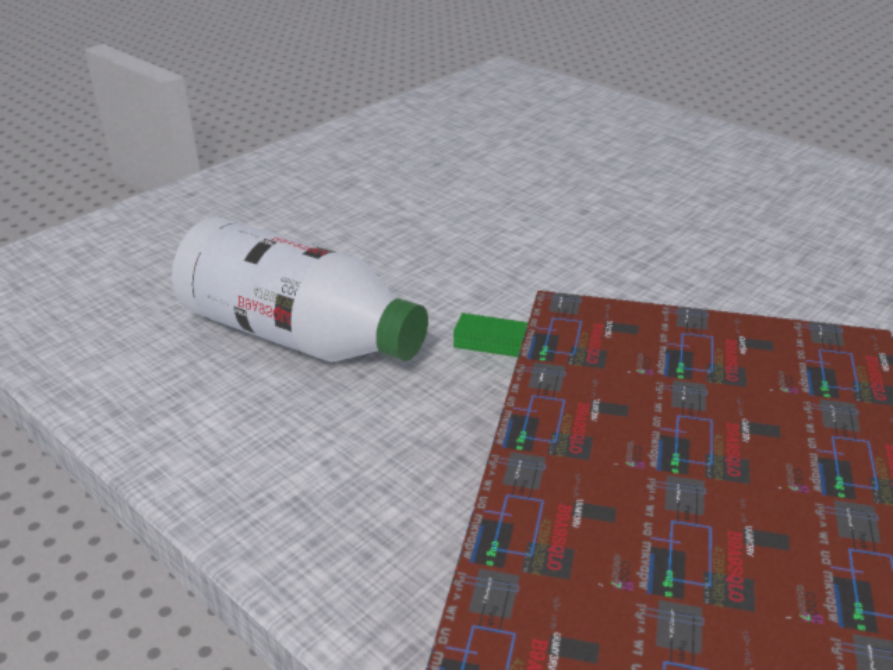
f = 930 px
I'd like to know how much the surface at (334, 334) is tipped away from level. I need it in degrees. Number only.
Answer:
86
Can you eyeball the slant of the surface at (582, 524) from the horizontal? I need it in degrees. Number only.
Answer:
0
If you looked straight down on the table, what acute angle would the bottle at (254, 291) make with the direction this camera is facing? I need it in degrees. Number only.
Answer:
59
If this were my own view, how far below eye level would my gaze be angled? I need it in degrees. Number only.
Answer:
35
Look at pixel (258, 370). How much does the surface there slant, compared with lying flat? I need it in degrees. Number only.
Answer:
0
